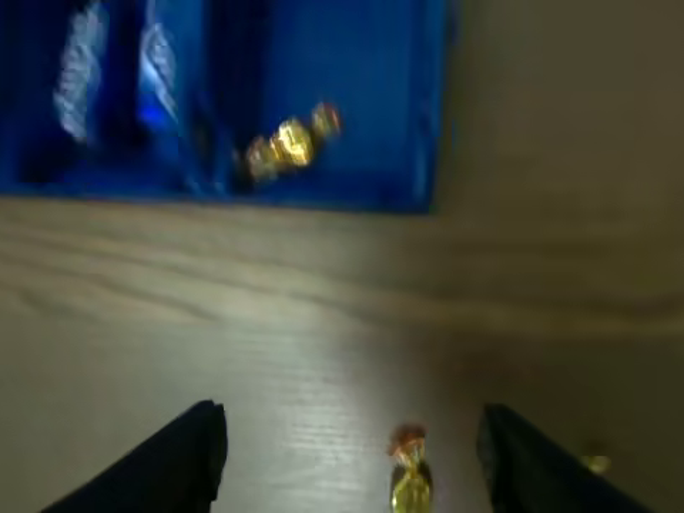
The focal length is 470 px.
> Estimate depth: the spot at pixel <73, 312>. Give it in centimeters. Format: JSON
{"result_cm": 26}
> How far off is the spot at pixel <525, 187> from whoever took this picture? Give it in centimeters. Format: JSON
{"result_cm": 25}
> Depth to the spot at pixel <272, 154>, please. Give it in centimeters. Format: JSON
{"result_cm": 25}
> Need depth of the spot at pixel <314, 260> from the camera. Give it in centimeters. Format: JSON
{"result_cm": 25}
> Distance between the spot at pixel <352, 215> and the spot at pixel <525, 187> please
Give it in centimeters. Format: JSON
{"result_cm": 9}
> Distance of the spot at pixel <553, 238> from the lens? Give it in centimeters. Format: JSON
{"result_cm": 25}
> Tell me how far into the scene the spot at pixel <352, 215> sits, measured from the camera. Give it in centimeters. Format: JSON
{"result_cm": 26}
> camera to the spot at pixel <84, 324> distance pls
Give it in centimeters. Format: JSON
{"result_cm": 26}
